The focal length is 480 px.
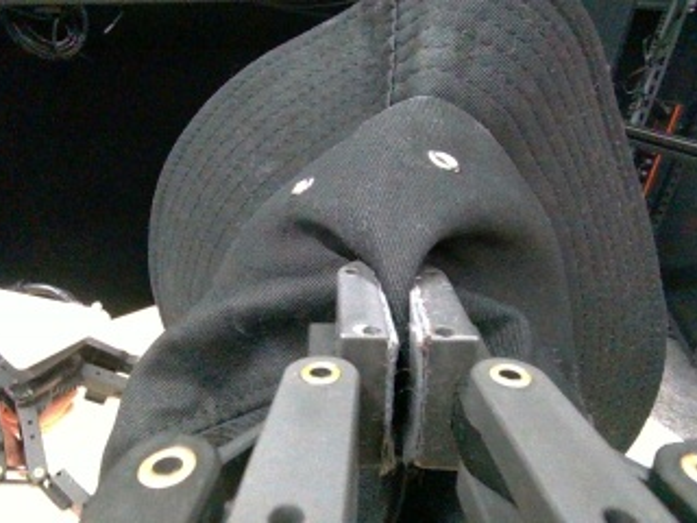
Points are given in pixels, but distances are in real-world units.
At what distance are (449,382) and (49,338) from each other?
0.308m

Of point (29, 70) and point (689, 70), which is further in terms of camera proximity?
point (689, 70)

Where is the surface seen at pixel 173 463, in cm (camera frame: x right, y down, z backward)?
(-2.1, 2.5, -5.7)

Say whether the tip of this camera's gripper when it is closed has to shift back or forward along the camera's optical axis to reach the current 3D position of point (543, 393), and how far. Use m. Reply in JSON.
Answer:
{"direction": "back", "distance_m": 0.046}

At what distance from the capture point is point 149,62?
106.2cm

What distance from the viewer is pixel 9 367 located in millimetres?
302

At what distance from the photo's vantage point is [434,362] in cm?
7.6

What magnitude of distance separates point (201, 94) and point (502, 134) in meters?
1.171

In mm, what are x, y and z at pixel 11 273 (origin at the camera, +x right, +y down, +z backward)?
(-797, 28, -1098)

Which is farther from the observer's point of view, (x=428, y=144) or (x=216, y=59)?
(x=216, y=59)

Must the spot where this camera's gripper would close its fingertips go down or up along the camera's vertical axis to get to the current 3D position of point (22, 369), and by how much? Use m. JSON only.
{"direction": "down", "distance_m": 0.060}

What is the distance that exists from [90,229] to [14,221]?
16.0 cm

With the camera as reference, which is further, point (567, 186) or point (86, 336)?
point (86, 336)

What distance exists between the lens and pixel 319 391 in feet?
0.219

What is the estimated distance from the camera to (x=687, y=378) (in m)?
1.454

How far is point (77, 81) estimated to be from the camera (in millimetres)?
999

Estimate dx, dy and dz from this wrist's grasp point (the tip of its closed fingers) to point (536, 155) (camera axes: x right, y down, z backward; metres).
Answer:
(0.052, -0.039, -0.034)

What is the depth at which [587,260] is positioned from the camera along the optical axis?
0.164 metres

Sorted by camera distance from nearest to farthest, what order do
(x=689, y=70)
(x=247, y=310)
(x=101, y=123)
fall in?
(x=247, y=310), (x=101, y=123), (x=689, y=70)

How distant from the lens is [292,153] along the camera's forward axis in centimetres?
15.2

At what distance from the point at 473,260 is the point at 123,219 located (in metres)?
1.245

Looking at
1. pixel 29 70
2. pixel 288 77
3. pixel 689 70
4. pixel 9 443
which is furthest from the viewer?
pixel 689 70

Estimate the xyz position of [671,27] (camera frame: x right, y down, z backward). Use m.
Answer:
(1.015, -0.736, -1.495)

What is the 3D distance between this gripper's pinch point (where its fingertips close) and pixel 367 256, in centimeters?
1.5

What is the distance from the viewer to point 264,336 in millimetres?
102

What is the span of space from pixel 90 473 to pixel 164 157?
91.6 cm

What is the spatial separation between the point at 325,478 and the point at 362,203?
6.4cm
